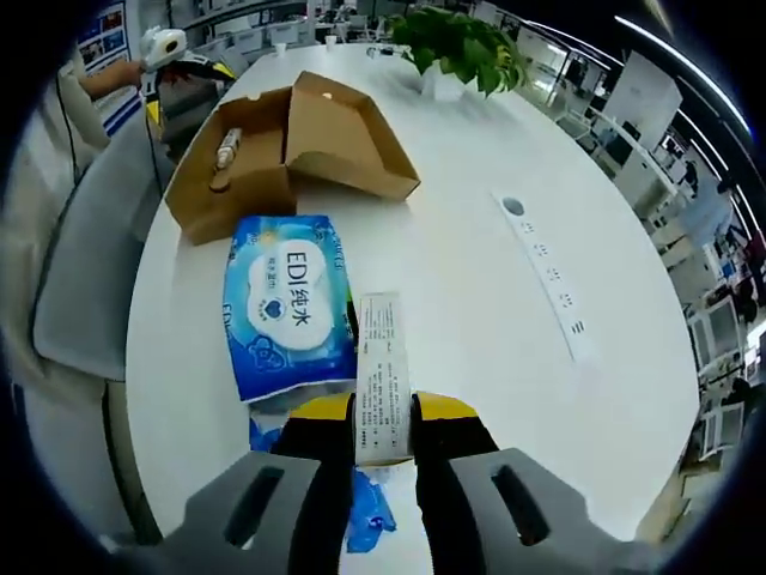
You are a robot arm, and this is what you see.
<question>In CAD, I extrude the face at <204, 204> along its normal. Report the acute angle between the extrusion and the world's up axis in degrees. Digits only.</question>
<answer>89</answer>
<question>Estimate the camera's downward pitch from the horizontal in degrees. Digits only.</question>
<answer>63</answer>
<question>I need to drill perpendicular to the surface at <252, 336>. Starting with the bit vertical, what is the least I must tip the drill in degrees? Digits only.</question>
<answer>9</answer>
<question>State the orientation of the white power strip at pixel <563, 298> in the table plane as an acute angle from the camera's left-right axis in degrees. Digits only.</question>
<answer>76</answer>
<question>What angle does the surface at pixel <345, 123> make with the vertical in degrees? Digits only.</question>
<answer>59</answer>
